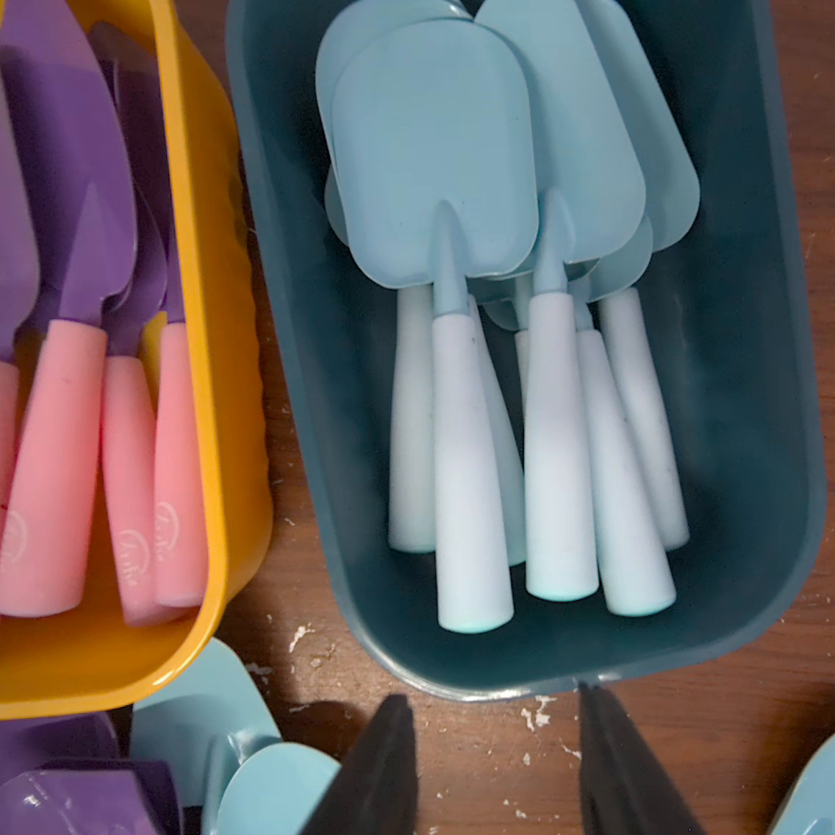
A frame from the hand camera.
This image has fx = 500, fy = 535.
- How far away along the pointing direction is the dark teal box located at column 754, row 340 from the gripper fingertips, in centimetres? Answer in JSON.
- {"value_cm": 12.0}
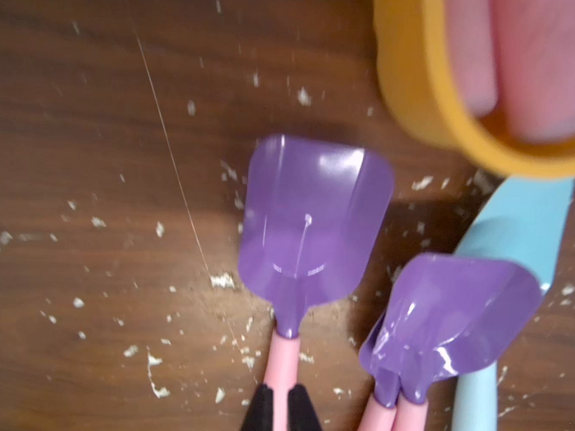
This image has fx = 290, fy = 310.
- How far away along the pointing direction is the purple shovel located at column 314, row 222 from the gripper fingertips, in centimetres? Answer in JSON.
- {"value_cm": 7.9}
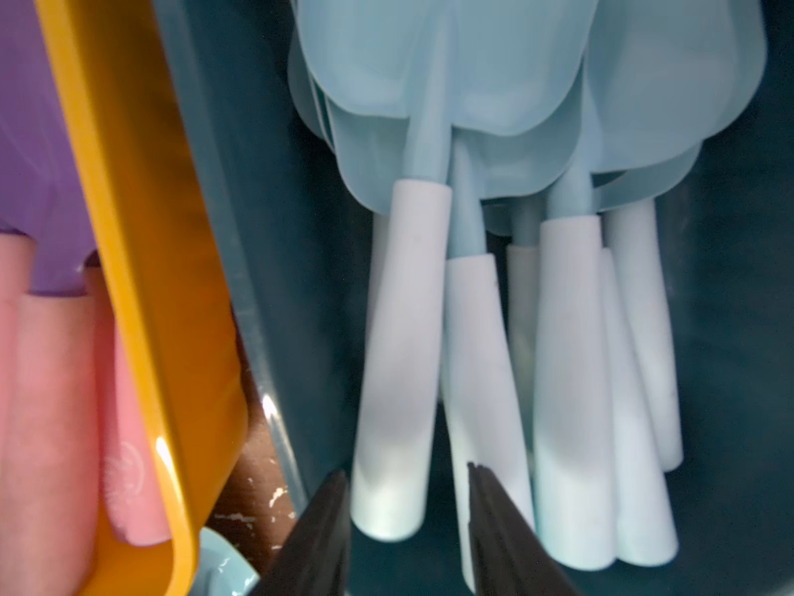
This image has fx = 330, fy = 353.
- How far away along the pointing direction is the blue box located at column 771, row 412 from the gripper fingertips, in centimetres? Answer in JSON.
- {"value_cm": 2.8}
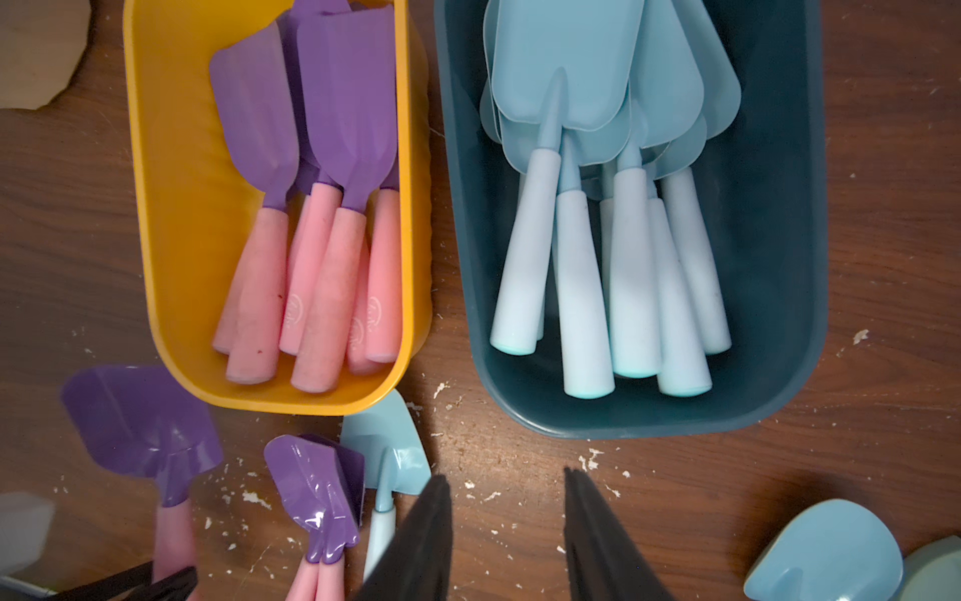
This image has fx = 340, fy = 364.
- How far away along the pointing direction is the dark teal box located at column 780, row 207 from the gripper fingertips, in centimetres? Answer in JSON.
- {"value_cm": 11.1}
